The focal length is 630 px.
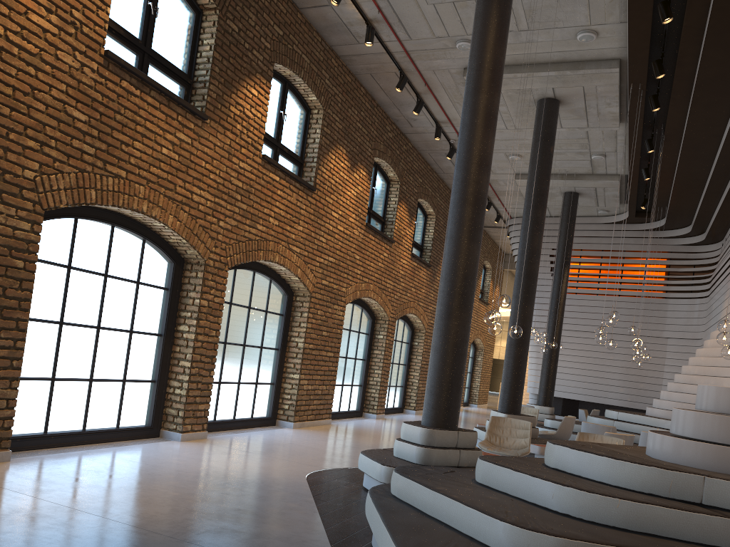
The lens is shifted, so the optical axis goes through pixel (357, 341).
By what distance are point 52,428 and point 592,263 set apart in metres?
16.9

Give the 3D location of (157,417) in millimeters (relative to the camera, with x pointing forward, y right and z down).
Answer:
(7707, -2450, 936)

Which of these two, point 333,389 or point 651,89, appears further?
point 333,389

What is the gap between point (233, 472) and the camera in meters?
6.28

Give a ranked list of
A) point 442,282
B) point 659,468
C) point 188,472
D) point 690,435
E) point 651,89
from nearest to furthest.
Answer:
point 659,468
point 690,435
point 188,472
point 442,282
point 651,89

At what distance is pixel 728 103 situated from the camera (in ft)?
30.7

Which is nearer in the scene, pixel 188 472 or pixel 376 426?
pixel 188 472

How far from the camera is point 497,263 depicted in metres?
24.0

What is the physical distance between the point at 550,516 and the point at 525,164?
12098 millimetres

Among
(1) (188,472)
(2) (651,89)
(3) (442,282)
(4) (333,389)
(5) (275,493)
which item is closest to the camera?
(5) (275,493)

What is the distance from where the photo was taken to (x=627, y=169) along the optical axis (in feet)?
45.0

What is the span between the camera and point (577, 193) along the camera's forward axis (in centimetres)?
1541

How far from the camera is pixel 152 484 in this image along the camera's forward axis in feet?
17.6

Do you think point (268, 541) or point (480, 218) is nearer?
point (268, 541)

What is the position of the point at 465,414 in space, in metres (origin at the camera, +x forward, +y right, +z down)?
(18.83, 3.24, 2.20)

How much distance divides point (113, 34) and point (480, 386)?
19353 mm

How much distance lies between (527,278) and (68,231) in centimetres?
703

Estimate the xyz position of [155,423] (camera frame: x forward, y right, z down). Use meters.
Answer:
(7.68, -2.47, 1.00)

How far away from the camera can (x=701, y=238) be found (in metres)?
16.1

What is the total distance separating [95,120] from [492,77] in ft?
12.9

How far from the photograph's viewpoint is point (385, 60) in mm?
10202

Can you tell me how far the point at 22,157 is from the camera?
532cm

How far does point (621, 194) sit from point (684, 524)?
45.5ft
